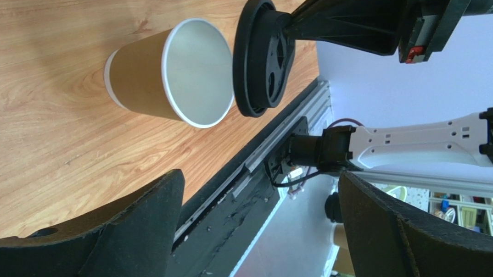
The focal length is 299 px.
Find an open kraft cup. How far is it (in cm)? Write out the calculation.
Location: (164, 75)
Opposite edges: (154, 34), (191, 126)
Apparent size = √((191 − 154)² + (126 − 34)²) = 99 px
Real size ≈ 7.6 cm
Distance = focal length × real size ÷ apparent size = 299 × 7.6 ÷ 99 = 23.0 cm
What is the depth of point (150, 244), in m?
0.102
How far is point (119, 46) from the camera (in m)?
0.278
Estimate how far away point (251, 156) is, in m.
0.504
